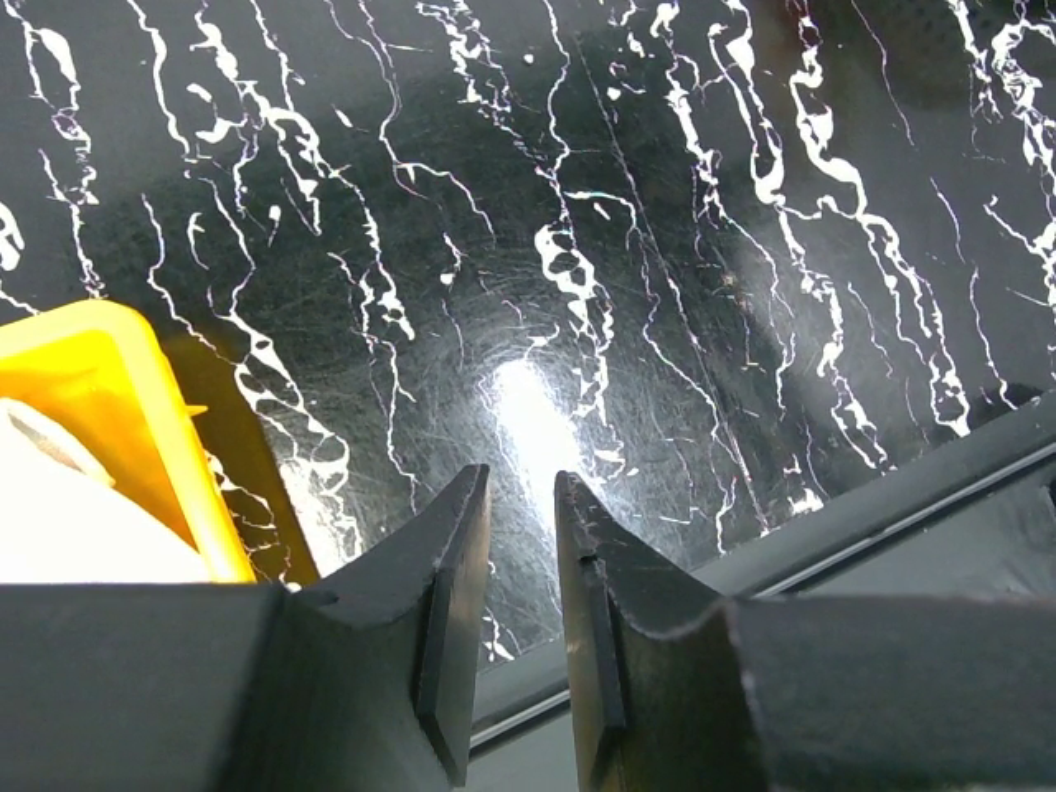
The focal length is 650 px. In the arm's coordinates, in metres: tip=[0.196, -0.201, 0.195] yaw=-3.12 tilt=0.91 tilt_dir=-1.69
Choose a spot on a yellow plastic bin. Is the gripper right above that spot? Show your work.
Yellow plastic bin: pixel (86, 362)
Spot straight below the gripper: (464, 448)
Error right in the image ≈ -0.170 m
Error up in the image ≈ 0.039 m
Image right, in the arm's axes = (cos(yaw), sin(yaw)) = (cos(-3.12), sin(-3.12)) = (-1.000, -0.022)
Image up, in the arm's axes = (-sin(yaw), cos(yaw)) = (0.022, -1.000)
Move = error right · image right + error up · image up = -0.170 · (-1.000, -0.022) + 0.039 · (0.022, -1.000) = (0.171, -0.035) m
Target = tip + move = (0.196, -0.201) + (0.171, -0.035) = (0.367, -0.236) m
Length of the move = √(0.171² + (-0.035)²) = 0.175 m
Lined up (within 0.02 m)? 0.175 ≥ 0.02, so no
